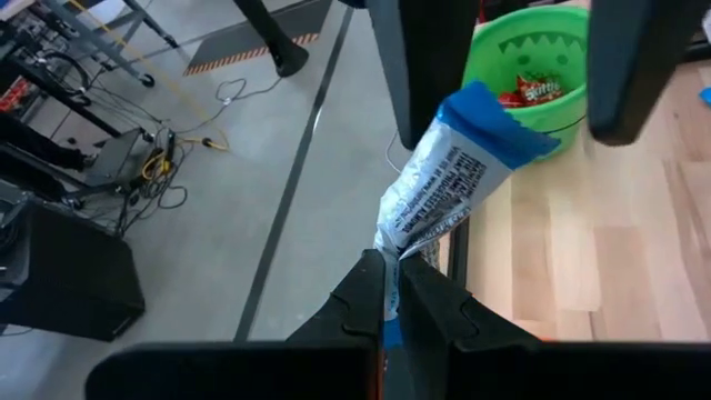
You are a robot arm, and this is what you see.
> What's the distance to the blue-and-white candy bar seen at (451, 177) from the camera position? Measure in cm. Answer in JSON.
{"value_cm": 9}
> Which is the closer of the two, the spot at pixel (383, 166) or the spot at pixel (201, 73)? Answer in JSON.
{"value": "spot at pixel (383, 166)"}
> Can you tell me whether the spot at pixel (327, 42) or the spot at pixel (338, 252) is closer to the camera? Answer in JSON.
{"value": "spot at pixel (338, 252)"}
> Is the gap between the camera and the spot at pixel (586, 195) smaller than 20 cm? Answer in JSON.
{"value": false}
